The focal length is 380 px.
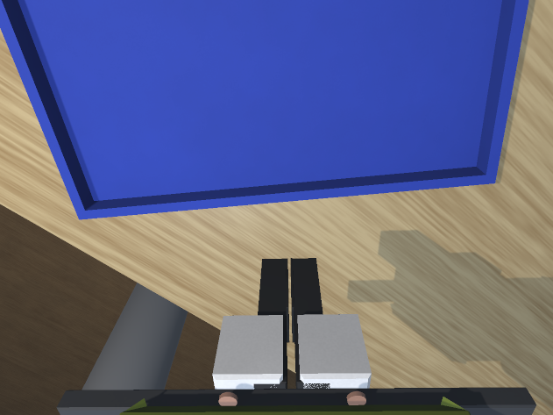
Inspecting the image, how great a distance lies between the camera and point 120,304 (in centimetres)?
115.5

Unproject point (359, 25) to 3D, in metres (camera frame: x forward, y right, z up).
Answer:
(0.221, 0.048, 0.106)

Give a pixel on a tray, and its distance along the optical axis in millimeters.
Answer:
(264, 96), 241 millimeters

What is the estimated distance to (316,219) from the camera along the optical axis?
0.287 m

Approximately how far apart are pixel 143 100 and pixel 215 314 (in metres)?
0.189

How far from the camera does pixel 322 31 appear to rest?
0.223m

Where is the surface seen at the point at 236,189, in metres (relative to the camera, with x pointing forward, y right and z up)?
(0.271, -0.029, 0.013)

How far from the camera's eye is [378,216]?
285mm

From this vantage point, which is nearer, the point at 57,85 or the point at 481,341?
the point at 57,85

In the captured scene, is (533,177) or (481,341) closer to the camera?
(533,177)

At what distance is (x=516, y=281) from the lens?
313mm

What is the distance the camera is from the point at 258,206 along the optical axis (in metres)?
0.283

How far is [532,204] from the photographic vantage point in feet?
0.914

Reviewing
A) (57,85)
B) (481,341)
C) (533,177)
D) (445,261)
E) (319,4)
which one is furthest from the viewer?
(481,341)

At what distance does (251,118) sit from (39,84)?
129 millimetres

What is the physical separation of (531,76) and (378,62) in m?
0.097

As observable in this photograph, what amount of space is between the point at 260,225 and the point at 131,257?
11.0cm

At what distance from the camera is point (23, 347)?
125.0cm
